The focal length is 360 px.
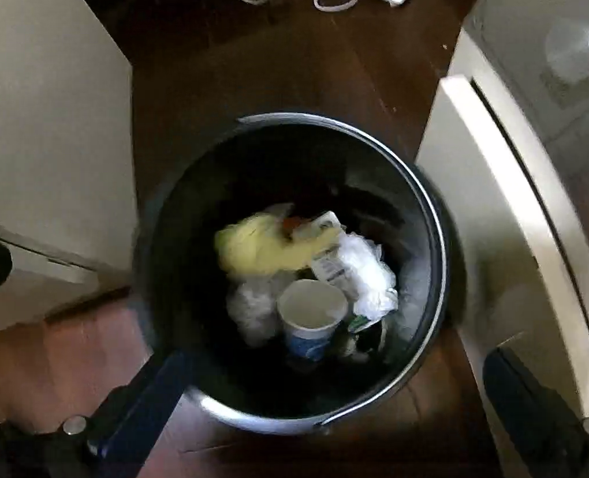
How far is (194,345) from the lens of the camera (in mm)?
296

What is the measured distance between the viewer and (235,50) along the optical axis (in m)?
0.619

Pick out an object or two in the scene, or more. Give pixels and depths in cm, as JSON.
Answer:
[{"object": "black bin", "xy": [433, 218], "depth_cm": 23.4}, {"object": "yellow cloth", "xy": [266, 247], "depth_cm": 34.8}, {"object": "paper cup", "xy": [312, 311], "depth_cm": 34.8}, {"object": "white crumpled paper", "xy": [364, 270], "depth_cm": 36.5}]

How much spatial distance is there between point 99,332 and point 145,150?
0.330 meters

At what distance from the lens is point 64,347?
20.84 inches

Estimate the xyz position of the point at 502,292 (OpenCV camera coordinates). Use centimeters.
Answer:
(14.9, 3.8, 22.2)

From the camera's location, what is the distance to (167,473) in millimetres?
451

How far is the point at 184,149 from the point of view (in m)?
0.578

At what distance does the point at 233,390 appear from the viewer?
0.269 m

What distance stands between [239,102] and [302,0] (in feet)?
0.966

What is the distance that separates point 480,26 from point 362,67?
0.430 metres

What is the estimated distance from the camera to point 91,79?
0.487 metres

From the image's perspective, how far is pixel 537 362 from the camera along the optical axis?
190 mm

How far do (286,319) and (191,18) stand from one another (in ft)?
2.336

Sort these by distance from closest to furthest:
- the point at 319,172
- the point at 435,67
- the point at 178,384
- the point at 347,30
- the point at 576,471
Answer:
the point at 576,471 → the point at 178,384 → the point at 319,172 → the point at 435,67 → the point at 347,30

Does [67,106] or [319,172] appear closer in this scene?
[319,172]

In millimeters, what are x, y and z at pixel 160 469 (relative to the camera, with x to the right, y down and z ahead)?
(-228, 366, 454)

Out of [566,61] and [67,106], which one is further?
[67,106]
